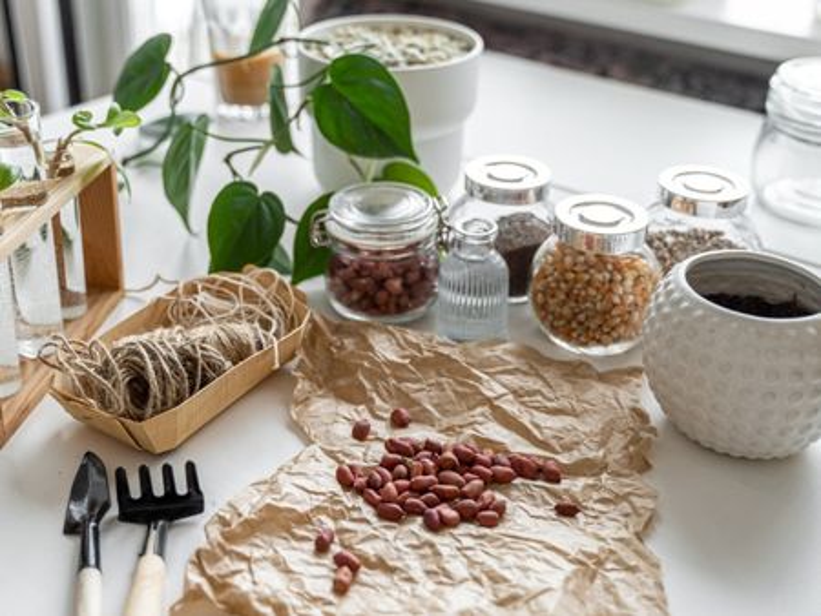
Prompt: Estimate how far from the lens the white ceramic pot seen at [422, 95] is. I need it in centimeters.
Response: approximately 140.2 cm

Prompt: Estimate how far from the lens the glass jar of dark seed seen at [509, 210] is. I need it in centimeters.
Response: approximately 133.5 cm

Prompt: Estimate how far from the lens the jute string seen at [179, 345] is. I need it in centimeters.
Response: approximately 120.1 cm

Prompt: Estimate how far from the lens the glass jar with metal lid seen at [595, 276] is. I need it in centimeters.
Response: approximately 125.9 cm

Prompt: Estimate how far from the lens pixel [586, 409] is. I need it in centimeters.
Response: approximately 123.4 cm

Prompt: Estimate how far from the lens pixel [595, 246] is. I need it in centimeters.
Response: approximately 124.7 cm

